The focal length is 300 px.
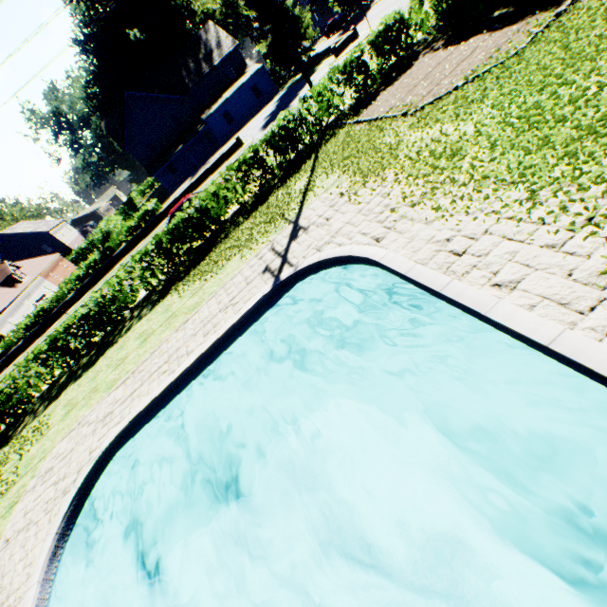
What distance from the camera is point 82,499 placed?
7703 mm

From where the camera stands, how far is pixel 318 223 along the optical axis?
9.11 metres

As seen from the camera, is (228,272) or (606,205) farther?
(228,272)

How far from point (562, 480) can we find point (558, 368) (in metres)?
2.30

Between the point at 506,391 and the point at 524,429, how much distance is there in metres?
0.77

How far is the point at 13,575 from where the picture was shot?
6.99 metres

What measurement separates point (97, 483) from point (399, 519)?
25.1 ft

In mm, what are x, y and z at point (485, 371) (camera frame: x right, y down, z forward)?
(3759, 1403, 6281)

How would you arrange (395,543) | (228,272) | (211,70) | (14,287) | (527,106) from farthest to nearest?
(211,70) → (14,287) → (228,272) → (527,106) → (395,543)

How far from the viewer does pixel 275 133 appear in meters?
13.5

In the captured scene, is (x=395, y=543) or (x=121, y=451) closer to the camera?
(x=395, y=543)

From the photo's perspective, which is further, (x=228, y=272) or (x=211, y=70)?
(x=211, y=70)

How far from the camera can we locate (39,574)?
6402 millimetres

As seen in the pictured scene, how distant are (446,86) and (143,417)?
1374cm

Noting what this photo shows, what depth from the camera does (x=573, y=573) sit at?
13.5 ft

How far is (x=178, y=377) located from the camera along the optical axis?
8.27 metres

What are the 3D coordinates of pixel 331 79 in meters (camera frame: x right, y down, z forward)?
(1.26, -10.12, 13.69)

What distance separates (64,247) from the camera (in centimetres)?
5509

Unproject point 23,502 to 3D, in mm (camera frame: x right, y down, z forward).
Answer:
(-8347, 5918, 9039)

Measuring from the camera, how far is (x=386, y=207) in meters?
7.46

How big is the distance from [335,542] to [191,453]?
545cm

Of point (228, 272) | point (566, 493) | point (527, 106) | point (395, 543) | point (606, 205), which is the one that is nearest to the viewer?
point (606, 205)

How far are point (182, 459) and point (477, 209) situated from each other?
10.4 metres
